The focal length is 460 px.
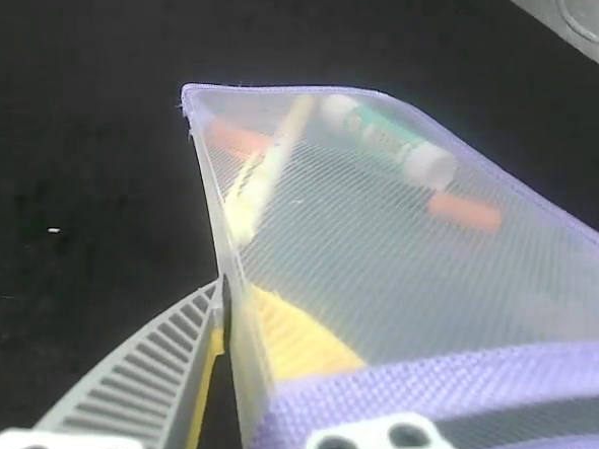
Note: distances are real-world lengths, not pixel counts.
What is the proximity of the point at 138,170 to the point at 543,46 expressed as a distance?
0.26m

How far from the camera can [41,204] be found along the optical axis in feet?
0.75

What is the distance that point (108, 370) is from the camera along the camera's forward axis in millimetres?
91

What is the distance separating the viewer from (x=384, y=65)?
28.3 cm

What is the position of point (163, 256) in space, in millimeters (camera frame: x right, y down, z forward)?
(-71, 17, 240)

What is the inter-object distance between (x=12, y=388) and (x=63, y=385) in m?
0.02

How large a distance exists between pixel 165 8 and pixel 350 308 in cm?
19.1

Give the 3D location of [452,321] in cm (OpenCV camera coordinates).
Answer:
(6.4, 4.1, 19.8)

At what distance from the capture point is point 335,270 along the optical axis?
203 mm

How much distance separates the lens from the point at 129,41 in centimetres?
24.5

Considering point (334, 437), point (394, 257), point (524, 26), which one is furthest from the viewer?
point (524, 26)

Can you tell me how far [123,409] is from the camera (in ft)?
0.27

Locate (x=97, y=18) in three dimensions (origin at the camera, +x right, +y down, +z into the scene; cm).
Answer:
(-10.7, -11.0, 24.2)

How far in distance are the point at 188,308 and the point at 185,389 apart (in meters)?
0.03

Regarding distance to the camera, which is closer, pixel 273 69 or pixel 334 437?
pixel 334 437

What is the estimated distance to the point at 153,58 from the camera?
0.813 ft

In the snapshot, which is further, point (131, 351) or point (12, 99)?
point (12, 99)

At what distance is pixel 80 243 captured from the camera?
0.763ft

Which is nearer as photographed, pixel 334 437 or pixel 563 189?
pixel 334 437

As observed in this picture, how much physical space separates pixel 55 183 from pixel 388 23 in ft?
0.70

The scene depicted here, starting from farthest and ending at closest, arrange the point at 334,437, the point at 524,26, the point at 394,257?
the point at 524,26 > the point at 394,257 > the point at 334,437

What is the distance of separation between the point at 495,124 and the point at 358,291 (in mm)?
165

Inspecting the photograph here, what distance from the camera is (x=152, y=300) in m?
0.24
